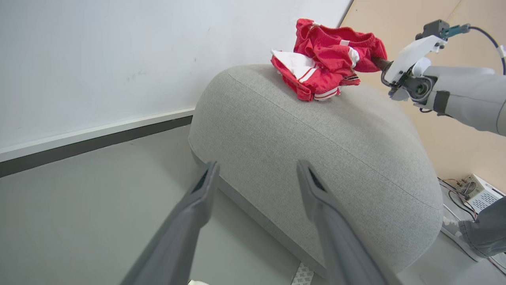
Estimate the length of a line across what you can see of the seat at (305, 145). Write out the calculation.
True size ≈ 52.2 cm
Endpoints: (220, 73), (427, 249)
Apparent size = √((427 - 220)² + (249 - 73)²) = 272 px
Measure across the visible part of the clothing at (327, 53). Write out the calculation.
True size ≈ 18.6 cm
Endpoints: (304, 18), (348, 85)
Apparent size = √((348 - 304)² + (85 - 18)²) = 80 px
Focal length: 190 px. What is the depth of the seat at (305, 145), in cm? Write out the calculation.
Distance from the camera = focal length × true size / apparent size = 190 × 52.2 / 272 = 36.5 cm
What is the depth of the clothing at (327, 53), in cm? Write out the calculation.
Distance from the camera = focal length × true size / apparent size = 190 × 18.6 / 80 = 44.2 cm
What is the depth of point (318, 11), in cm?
108.8
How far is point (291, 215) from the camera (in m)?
0.397
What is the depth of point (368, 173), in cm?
32.4
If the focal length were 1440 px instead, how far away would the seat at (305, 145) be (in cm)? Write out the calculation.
Distance from the camera = focal length × true size / apparent size = 1440 × 52.2 / 272 = 276.4 cm
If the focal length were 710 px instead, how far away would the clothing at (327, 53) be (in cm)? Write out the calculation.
Distance from the camera = focal length × true size / apparent size = 710 × 18.6 / 80 = 165.1 cm
